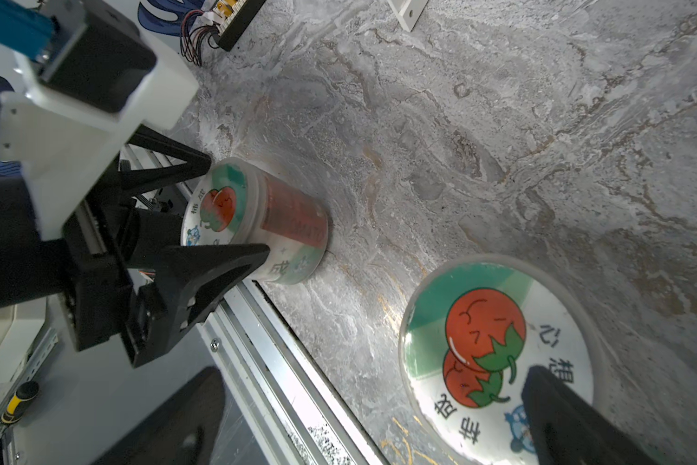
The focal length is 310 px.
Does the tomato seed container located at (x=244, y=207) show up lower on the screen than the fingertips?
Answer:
No.
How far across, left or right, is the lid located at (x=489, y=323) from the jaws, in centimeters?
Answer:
Right by 4.7 centimeters.
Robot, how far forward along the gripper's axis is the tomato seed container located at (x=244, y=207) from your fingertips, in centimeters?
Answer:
About 12.5 centimeters.
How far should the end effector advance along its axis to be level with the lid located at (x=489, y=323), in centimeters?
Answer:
About 3.7 centimeters.
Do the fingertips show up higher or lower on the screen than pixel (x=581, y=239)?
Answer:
Lower.
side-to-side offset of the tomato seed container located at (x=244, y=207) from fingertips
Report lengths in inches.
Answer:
Left by 3.6 inches.
